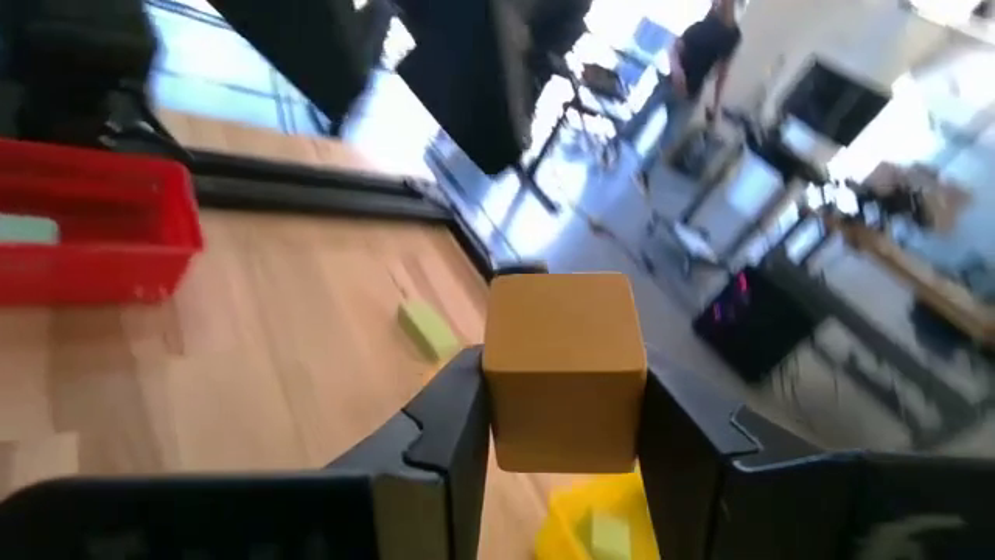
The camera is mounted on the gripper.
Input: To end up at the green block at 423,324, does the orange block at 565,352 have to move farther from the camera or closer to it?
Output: Farther
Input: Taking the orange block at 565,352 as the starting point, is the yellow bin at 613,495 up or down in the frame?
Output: Down
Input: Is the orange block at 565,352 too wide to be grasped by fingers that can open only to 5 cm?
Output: No
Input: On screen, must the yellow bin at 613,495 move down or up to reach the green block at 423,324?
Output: Up
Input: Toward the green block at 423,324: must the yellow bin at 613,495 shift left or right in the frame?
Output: Left
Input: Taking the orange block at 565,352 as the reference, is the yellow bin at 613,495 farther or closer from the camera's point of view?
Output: Farther
